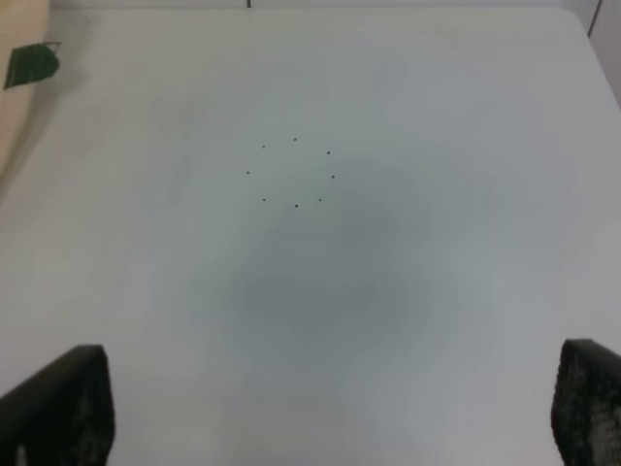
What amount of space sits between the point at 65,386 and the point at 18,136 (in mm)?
534

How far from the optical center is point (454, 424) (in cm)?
36.7

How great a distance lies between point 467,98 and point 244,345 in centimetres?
35.4

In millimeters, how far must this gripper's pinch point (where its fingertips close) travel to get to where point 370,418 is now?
266

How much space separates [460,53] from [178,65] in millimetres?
312

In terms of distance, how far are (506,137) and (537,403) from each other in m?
0.271

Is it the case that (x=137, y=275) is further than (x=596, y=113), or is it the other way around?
(x=596, y=113)

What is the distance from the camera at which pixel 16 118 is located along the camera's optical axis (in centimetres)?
54.6

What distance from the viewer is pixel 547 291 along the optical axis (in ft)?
1.426

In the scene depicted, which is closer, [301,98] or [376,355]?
[376,355]

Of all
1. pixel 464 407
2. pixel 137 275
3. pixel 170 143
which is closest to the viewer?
pixel 464 407

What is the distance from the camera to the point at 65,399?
10.6cm

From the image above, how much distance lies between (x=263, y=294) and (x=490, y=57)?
15.61 inches

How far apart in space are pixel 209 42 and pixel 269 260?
345mm

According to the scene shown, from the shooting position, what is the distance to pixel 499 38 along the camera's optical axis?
0.681 m

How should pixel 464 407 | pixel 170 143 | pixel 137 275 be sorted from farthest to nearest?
pixel 170 143 > pixel 137 275 > pixel 464 407

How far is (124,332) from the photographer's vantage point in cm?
41.7

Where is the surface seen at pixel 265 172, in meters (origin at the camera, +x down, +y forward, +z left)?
(-0.055, 0.531, 0.042)

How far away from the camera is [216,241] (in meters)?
0.474

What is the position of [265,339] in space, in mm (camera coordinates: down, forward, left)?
(73, 410, 33)

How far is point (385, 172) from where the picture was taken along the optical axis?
52.6 centimetres

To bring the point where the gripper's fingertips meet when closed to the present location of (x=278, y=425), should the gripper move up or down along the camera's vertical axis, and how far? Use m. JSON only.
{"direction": "down", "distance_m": 0.089}

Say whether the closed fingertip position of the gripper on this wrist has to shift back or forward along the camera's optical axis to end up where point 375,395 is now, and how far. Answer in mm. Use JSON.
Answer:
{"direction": "forward", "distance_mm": 261}

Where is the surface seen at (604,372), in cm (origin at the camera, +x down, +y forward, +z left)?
(2.6, 11.0, -5.4)

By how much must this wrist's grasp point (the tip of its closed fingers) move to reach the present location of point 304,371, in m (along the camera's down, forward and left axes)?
(0.061, 0.273, 0.008)

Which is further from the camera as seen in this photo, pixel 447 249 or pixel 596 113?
pixel 596 113

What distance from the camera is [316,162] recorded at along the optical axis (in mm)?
538
